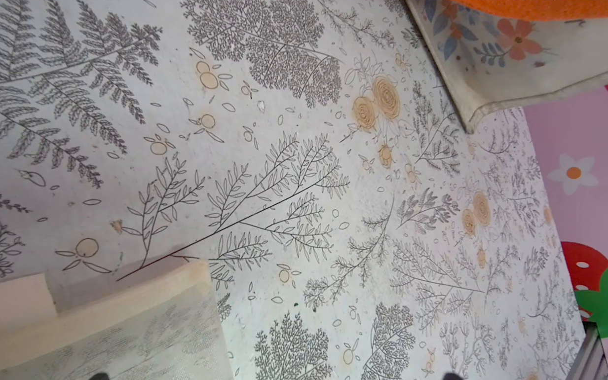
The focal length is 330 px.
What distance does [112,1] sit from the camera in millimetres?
164

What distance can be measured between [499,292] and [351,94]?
27.0cm

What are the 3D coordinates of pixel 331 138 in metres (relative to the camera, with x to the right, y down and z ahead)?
(0.020, -0.035, 0.251)

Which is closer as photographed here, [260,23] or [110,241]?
[110,241]

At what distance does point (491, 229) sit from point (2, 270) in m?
0.43

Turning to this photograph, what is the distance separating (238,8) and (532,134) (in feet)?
1.83

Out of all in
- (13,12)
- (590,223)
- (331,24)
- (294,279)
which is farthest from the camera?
(590,223)

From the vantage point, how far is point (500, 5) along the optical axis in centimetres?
25.3

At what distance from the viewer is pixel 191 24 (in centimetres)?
19.2

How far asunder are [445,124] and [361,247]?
0.20 m

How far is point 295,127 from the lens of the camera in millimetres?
229

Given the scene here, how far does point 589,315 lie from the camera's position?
572mm

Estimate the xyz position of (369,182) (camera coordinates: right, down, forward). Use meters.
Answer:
(0.051, -0.005, 0.270)

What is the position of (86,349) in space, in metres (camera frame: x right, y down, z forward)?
(-0.091, 0.062, 0.130)

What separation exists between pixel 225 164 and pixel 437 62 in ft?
0.94

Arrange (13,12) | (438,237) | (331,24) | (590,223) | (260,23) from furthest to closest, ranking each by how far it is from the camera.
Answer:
(590,223)
(438,237)
(331,24)
(260,23)
(13,12)

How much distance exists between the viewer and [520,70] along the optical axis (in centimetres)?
33.2

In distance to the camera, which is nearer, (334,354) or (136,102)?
(136,102)

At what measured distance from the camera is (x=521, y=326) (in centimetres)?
39.6

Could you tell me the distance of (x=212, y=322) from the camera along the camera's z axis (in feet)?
0.55

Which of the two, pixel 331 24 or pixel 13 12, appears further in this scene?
pixel 331 24

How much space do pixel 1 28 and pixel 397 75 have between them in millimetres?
294

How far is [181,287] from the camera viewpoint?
0.485 feet
